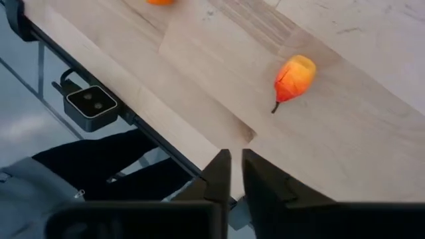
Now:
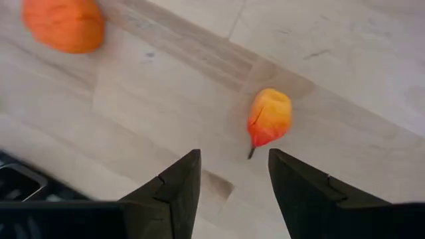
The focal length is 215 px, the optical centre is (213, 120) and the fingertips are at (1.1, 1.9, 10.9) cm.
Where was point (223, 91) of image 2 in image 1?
[262, 52]
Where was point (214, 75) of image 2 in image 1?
[258, 37]
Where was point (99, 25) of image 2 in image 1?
out of view
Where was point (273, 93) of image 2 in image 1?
[301, 60]
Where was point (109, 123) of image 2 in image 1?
[169, 65]
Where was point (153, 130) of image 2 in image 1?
[201, 76]
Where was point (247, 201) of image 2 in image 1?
[265, 148]
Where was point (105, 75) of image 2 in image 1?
[173, 26]
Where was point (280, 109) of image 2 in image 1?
[304, 73]
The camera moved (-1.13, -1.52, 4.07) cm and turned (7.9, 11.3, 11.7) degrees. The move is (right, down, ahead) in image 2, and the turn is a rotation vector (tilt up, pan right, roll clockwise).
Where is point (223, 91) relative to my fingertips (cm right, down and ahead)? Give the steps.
Same point in image 1: (262, 52)
Lens distortion: small
Corrected for the turn = (262, 52) rotated by (-7.9, -11.3, -11.7) degrees = (207, 80)
Shift in x = 207 − 223 = -16 px
Pixels from centre = 207 − 213 = -6 px
Depth = (focal length × move right − pixels from centre × move ahead) ÷ shift = (215 × (-1.13) − (-6) × 4.07) ÷ (-16) = (-242.95 − (-24.42)) ÷ (-16) = -218.53 ÷ (-16) = 13.7 cm
Right of the camera = (x − centre x) × depth ÷ focal length = (223 − 213) × 13.7 ÷ 215 = 0.6 cm
Down from the camera = (y − centre y) × depth ÷ focal length = (91 − 120) × 13.7 ÷ 215 = -1.8 cm
From the fingertips = (right, down, depth) − fingertips = (0.6, -1.8, 13.7) − (1.1, 1.9, 10.9) = (-0.5, -3.7, 2.8) cm
If I closed now, would that point be between the fingertips? no
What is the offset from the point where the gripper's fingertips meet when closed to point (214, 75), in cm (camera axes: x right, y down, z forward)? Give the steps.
Same point in image 1: (258, 37)
Lens distortion: small
Corrected for the turn = (258, 37) rotated by (-7.9, -11.3, -11.7) degrees = (200, 68)
Shift in x = 200 − 214 = -14 px
Pixels from centre = 200 − 213 = -13 px
Depth = (focal length × move right − pixels from centre × move ahead) ÷ shift = (215 × (-1.13) − (-13) × 4.07) ÷ (-14) = (-242.95 − (-52.91)) ÷ (-14) = -190.04 ÷ (-14) = 13.6 cm
Right of the camera = (x − centre x) × depth ÷ focal length = (214 − 213) × 13.6 ÷ 215 = 0.1 cm
Down from the camera = (y − centre y) × depth ÷ focal length = (75 − 120) × 13.6 ÷ 215 = -2.8 cm
From the fingertips = (right, down, depth) − fingertips = (0.1, -2.8, 13.6) − (1.1, 1.9, 10.9) = (-1.0, -4.7, 2.7) cm
If I closed now, would that point be between the fingertips? no
